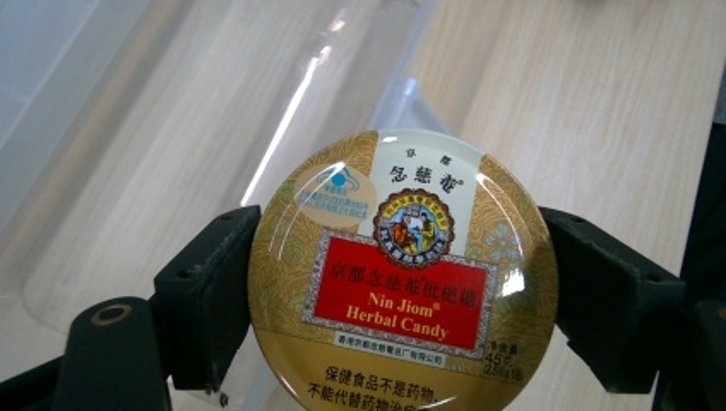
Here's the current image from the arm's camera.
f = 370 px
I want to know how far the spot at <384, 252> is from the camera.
7.7cm
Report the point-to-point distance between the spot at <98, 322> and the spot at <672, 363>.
9.8cm
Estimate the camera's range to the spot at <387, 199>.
7.8cm
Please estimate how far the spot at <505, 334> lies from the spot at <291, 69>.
24.3cm
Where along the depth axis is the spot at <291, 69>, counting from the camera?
26.8cm
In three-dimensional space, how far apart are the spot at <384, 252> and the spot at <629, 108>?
27.1cm
